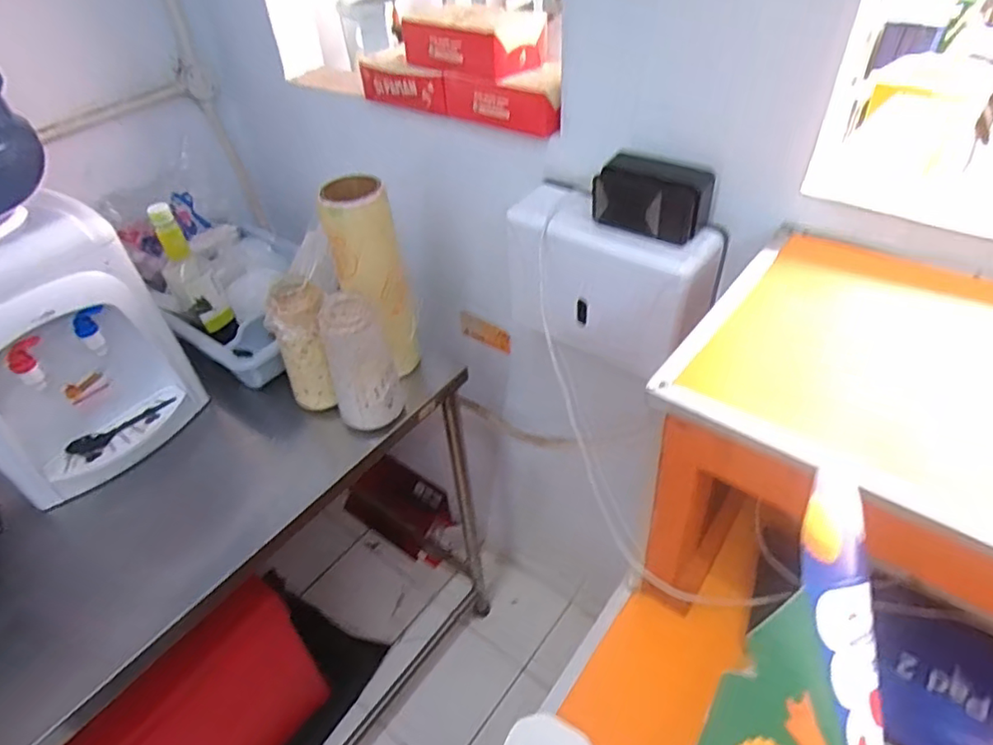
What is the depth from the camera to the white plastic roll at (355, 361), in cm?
85.5
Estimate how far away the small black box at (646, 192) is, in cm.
68.1
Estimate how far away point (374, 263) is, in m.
0.86
